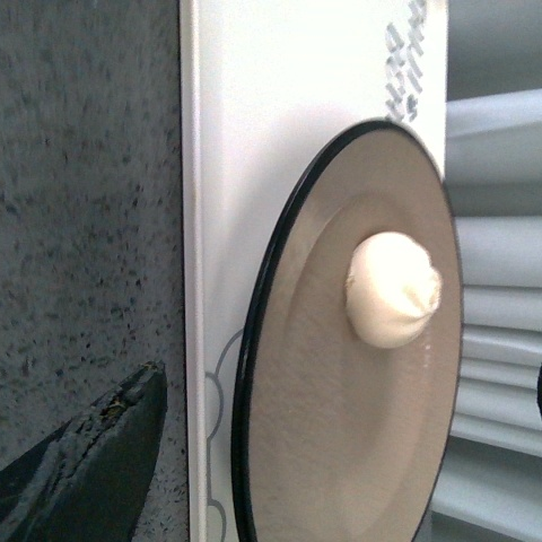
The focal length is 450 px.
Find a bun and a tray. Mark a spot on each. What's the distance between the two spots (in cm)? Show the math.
Bun: at (394, 288), depth: about 21.1 cm
Tray: at (273, 136), depth: about 21.4 cm
Gap in the image plane: about 9.2 cm
Depth gap = 21.4 - 21.1 = 0.3 cm
Total distance = sqrt(gap in the image plane^2 + depth gap^2) = sqrt(9.2^2 + 0.3^2) = 9.2 cm
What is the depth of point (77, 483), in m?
0.069
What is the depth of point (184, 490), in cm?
17.7
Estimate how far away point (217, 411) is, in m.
0.180
